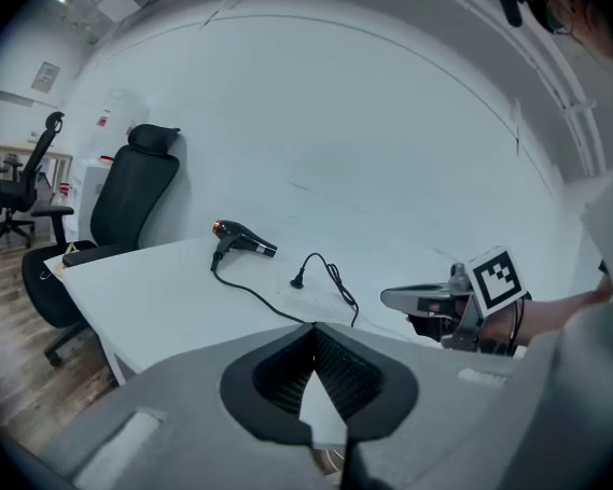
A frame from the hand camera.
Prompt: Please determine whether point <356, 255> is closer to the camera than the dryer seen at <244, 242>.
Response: No.

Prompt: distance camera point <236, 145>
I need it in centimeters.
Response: ~65.1 centimeters.

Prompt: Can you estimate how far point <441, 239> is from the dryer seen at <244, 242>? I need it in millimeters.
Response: ~892 millimeters.

